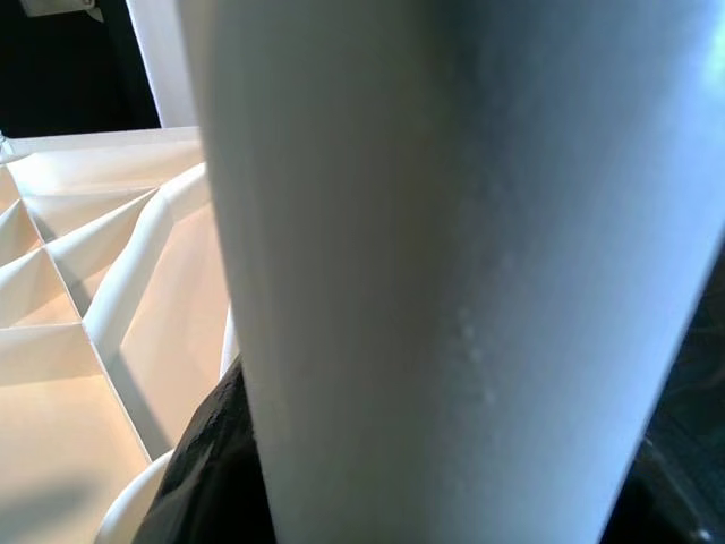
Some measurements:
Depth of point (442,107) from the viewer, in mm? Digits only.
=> 43
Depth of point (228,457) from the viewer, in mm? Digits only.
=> 61
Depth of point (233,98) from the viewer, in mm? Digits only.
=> 51
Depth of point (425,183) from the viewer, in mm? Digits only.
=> 45
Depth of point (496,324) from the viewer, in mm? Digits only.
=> 50
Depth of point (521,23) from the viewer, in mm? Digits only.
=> 40
